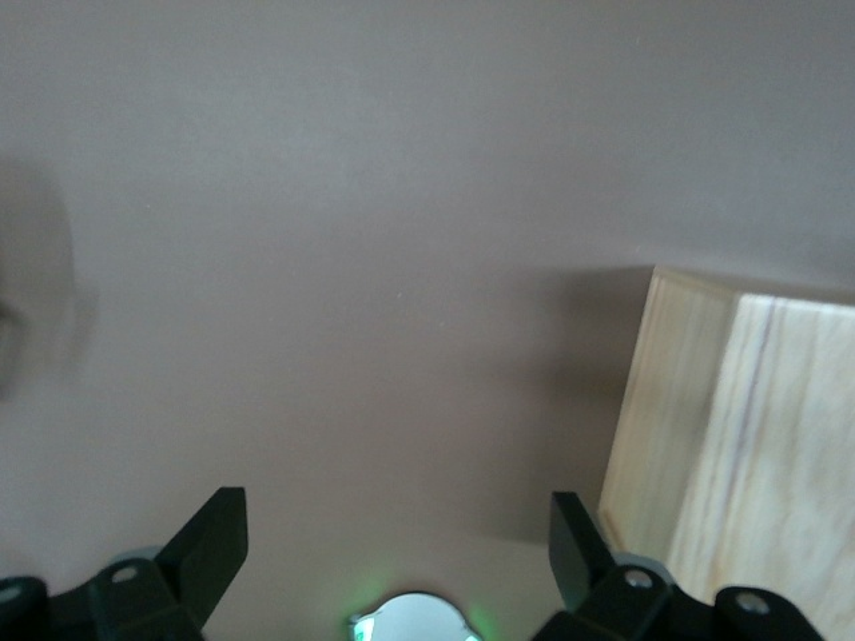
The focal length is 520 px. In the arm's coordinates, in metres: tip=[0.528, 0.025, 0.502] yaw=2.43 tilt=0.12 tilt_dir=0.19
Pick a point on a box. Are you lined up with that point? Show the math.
Box: at (747, 442)
Where the gripper would land: (452, 303)
Error right in the picture ≈ 0.266 m
Error up in the picture ≈ -0.099 m
Picture right, in the arm's axes = (cos(yaw), sin(yaw)) = (cos(2.43), sin(2.43)) = (-0.757, 0.653)
Picture up, in the arm's axes = (-sin(yaw), cos(yaw)) = (-0.653, -0.757)
Move = error right × picture right + error up × picture up = 0.266 × (-0.757, 0.653) + (-0.099) × (-0.653, -0.757) = (-0.137, 0.249) m
Target = tip + move = (0.528, 0.025) + (-0.137, 0.249) = (0.391, 0.274) m
Length of the move = √((-0.137)² + 0.249²) = 0.284 m
Lined up (within 0.02 m)? 0.284 ≥ 0.02, so no
